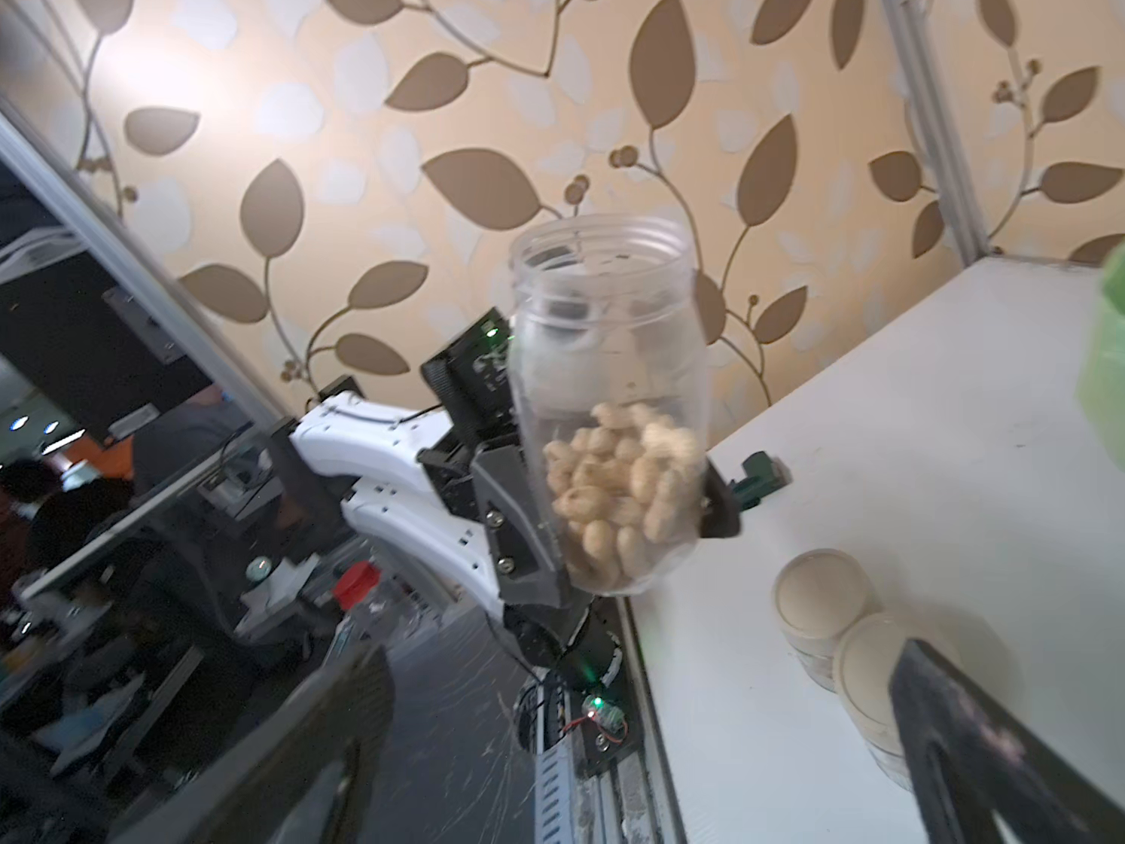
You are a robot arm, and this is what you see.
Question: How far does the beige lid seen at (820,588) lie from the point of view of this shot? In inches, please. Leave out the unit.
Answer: 16.0

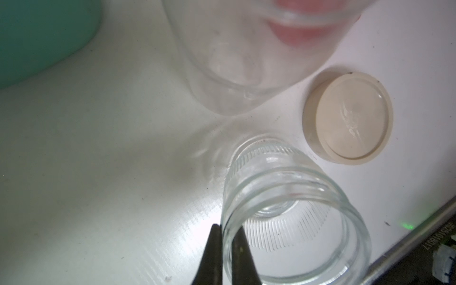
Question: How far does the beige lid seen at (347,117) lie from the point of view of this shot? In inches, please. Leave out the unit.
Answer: 5.9

